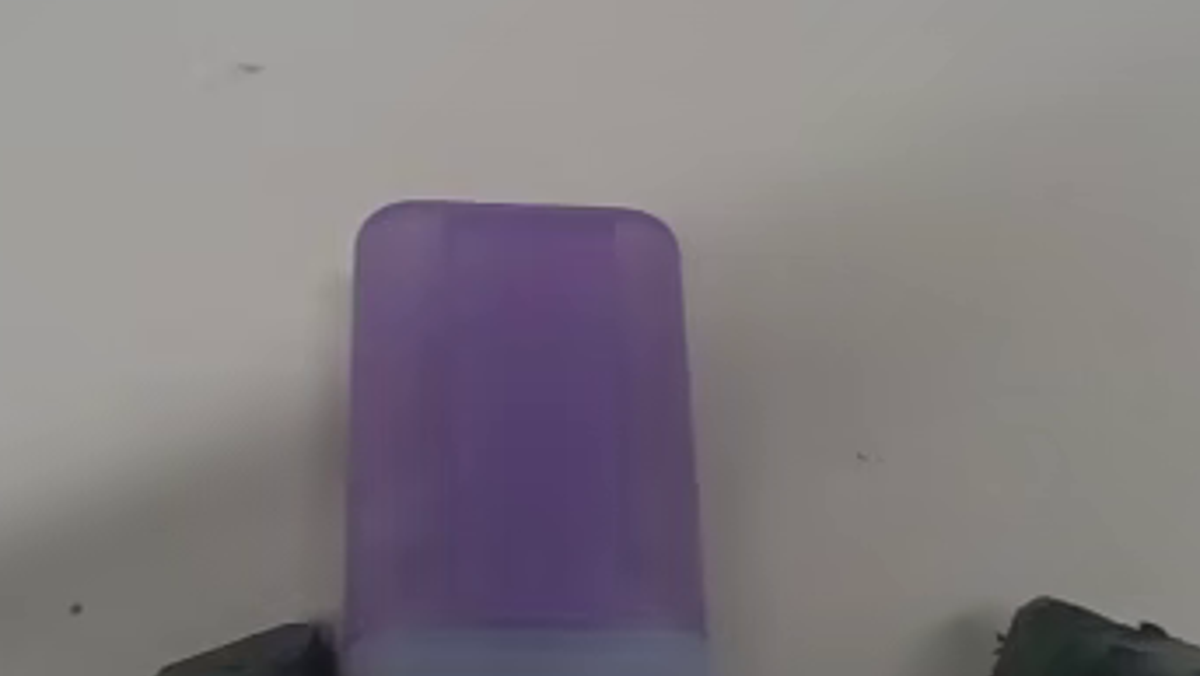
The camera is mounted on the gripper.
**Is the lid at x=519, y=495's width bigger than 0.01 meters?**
yep

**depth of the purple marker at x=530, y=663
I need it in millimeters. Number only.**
92

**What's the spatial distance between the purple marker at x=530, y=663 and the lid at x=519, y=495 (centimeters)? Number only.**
1.3

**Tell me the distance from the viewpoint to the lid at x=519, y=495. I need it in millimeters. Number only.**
97

